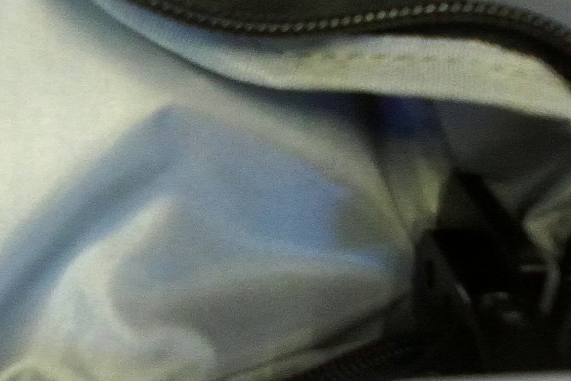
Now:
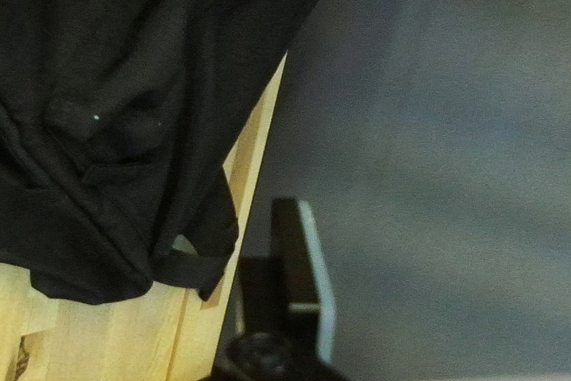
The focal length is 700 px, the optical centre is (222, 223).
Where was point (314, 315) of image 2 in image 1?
on the gripper
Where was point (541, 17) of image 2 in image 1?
out of view
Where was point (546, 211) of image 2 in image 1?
out of view
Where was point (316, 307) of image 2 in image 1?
on the gripper
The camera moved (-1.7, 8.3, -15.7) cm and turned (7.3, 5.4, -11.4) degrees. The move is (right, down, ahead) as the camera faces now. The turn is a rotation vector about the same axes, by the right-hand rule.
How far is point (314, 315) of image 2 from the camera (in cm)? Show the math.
Match in image 1: it moves with the camera, so can't triangulate
Estimated depth: about 10.9 cm
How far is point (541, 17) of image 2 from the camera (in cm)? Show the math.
Match in image 1: out of view, so can't triangulate
Estimated depth: about 68.4 cm
